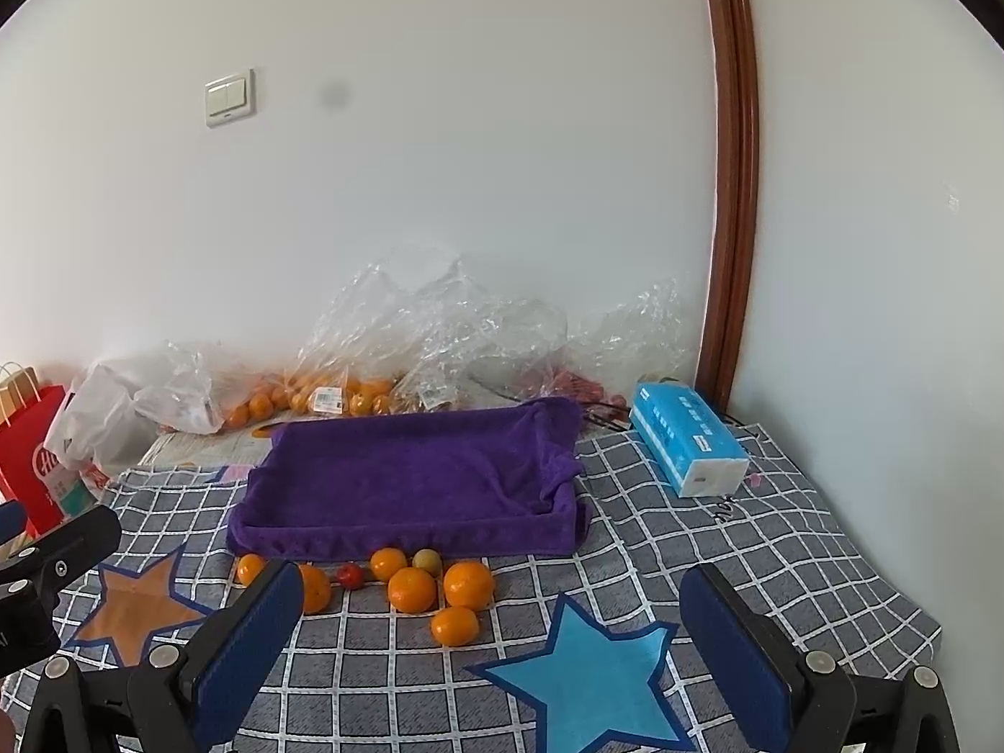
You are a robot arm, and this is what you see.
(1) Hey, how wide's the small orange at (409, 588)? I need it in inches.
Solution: ~1.6 inches
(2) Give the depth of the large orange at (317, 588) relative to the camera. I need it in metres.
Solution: ~0.338 metres
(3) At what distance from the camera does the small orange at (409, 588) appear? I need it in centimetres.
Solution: ~34.2 centimetres
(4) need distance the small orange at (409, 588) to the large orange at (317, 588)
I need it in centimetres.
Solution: ~8.0 centimetres
